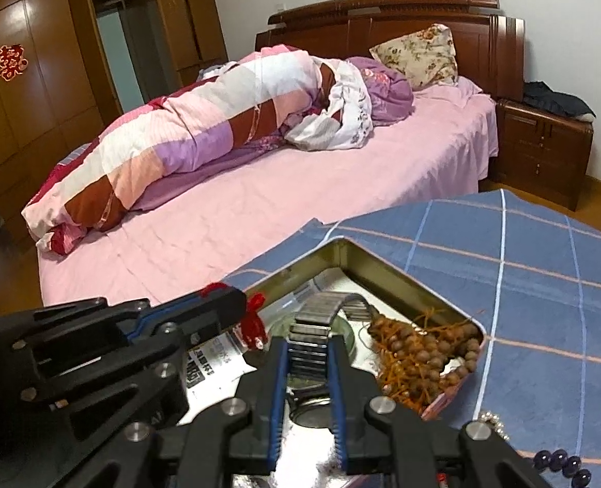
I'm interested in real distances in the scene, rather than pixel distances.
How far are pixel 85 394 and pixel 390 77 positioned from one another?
4.261 ft

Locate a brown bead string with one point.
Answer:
(421,351)

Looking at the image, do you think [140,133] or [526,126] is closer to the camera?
[140,133]

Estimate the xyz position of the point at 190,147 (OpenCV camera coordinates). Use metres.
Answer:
(-0.307, -0.272, 0.825)

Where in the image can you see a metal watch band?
[313,326]

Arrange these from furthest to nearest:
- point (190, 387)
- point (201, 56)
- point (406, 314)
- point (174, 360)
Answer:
point (201, 56)
point (406, 314)
point (190, 387)
point (174, 360)

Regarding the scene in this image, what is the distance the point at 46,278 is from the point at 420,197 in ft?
3.485

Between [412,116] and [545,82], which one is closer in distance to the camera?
[412,116]

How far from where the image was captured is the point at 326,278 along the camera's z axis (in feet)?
0.911

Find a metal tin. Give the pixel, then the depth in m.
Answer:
(411, 284), 0.216 m

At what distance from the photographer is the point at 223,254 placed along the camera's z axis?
1.945ft

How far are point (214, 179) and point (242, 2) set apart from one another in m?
2.454

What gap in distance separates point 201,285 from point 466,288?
430 mm

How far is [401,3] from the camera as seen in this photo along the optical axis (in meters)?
1.409

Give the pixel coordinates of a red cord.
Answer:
(253, 320)

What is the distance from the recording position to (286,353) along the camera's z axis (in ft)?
0.344

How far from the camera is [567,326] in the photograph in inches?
7.53

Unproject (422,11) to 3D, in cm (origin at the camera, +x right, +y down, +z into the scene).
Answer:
(68.3, -134.2, 134.9)

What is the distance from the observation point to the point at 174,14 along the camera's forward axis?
83.90 inches

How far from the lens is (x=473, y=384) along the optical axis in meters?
0.185

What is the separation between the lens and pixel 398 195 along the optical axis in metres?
0.714
